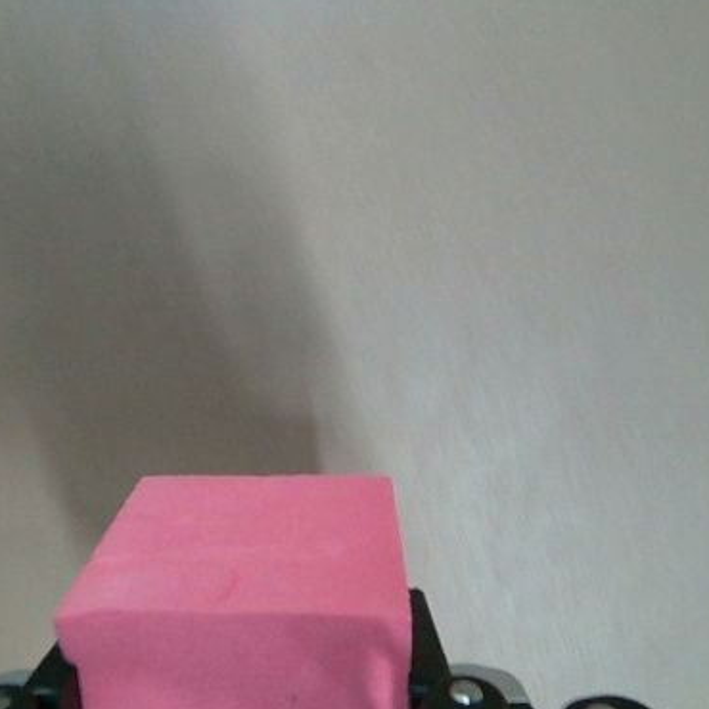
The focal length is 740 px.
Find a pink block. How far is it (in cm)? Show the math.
Pixel: (234, 619)
Endpoints: (60, 640), (409, 640)
Size in pixels = 409 - 60 = 349 px
Actual size ~ 5.8 cm
Depth = focal length * actual size / size in pixels = 740 * 5.8 / 349 = 12.3 cm
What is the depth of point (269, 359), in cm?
22.3
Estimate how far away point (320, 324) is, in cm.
22.2
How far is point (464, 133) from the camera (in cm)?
21.9
